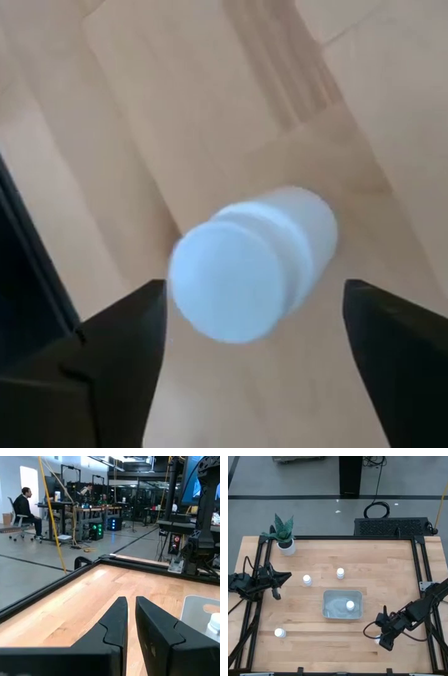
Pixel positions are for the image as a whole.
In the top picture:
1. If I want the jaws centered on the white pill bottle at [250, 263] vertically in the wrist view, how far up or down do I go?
Up: 1.0 centimeters.
